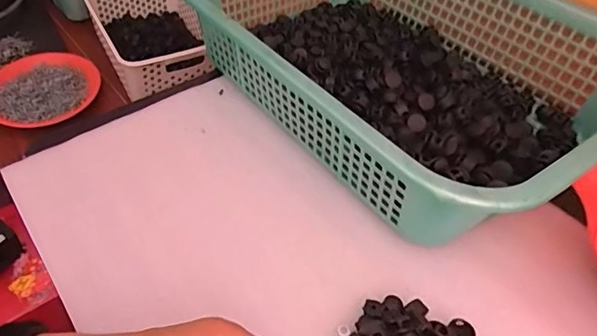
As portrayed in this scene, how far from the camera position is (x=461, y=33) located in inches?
22.99

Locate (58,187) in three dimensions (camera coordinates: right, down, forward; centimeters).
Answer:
(-22.6, 1.9, 42.9)

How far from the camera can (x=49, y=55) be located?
2.750ft

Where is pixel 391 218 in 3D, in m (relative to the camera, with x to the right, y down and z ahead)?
(0.068, 0.038, 0.401)

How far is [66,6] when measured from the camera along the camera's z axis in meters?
0.92

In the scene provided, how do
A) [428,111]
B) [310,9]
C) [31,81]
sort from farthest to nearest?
[31,81] > [310,9] > [428,111]

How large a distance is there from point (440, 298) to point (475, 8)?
0.34 m

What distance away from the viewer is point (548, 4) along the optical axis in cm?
51.9

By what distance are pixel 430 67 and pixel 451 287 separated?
0.24 metres

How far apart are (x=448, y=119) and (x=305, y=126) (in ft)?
0.42

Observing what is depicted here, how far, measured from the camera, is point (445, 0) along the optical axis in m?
0.59

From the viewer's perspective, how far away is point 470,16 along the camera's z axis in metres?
0.57

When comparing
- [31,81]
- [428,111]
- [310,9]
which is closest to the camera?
[428,111]

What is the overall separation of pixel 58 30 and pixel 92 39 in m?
0.07

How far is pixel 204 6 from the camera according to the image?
1.520 feet

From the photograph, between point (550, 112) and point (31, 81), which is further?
point (31, 81)

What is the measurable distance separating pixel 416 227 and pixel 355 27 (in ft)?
0.99

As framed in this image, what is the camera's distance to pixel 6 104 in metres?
0.76

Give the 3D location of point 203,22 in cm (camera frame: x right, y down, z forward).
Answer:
(-9.9, -15.0, 48.7)

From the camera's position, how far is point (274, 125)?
1.608 ft

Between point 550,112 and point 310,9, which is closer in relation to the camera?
point 550,112

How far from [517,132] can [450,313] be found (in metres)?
0.21
